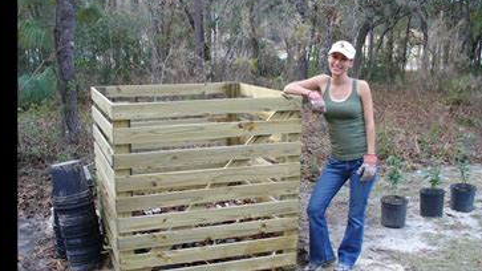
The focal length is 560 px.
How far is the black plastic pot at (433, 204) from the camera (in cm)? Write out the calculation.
Opposite edges: (432, 187), (432, 217)
Real size ≈ 31.7 cm
Size in the image = 217 − 187 = 30 px
Distance = focal length × real size ÷ size in the image = 560 × 31.7 ÷ 30 = 591.7 cm
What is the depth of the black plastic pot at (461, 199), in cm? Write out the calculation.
Opposite edges: (463, 182), (463, 212)
Real size ≈ 31.9 cm
Size in the image = 212 − 182 = 30 px
Distance = focal length × real size ÷ size in the image = 560 × 31.9 ÷ 30 = 595.5 cm
